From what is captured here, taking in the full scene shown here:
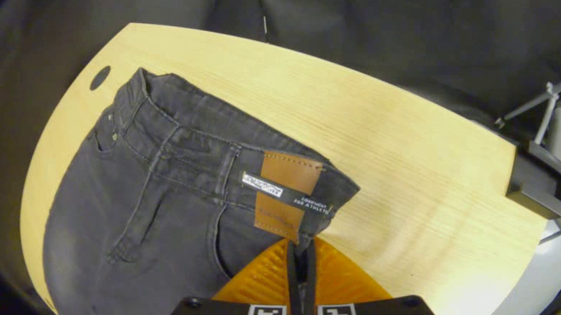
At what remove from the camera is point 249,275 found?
3.95 inches

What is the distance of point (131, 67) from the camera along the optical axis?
273mm

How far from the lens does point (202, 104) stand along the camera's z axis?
7.76 inches

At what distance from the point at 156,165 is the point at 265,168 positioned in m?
0.103

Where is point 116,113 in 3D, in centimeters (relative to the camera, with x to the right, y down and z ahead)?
(-19.4, -5.4, 21.6)

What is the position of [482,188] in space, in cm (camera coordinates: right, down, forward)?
(16.7, 3.3, 13.7)

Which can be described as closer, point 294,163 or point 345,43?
point 294,163

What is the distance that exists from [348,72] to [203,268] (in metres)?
0.224

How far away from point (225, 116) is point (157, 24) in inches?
18.57

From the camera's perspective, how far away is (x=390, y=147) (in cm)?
16.5

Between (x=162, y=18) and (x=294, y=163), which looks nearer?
(x=294, y=163)

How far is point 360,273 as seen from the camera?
97 millimetres

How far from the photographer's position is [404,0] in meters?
0.449

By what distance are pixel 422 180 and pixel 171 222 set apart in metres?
0.202

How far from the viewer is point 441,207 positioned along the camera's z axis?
14.2 cm

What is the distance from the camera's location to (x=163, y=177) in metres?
0.181

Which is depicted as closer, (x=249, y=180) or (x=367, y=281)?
(x=367, y=281)
